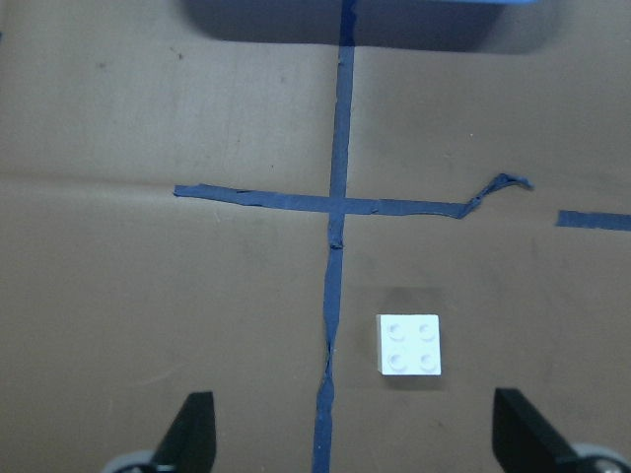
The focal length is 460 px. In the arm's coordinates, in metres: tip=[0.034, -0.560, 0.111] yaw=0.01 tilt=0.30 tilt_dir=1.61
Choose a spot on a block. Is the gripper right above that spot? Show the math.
Block: at (408, 339)
Going straight down, the gripper lands at: (341, 375)
Gap right in the picture ≈ 0.036 m
Gap up in the picture ≈ 0.021 m
Picture right, in the arm's axes = (cos(yaw), sin(yaw)) = (cos(0.01), sin(0.01)) = (1.000, 0.010)
Picture up, in the arm's axes = (-sin(yaw), cos(yaw)) = (-0.010, 1.000)
Move = gap right × picture right + gap up × picture up = 0.036 × (1.000, 0.010) + 0.021 × (-0.010, 1.000) = (0.036, 0.021) m
Target = tip + move = (0.034, -0.560) + (0.036, 0.021) = (0.070, -0.539) m
Distance to move = √(0.036² + 0.021²) = 0.042 m
Lined up (within 0.02 m)? 0.042 ≥ 0.02, so no
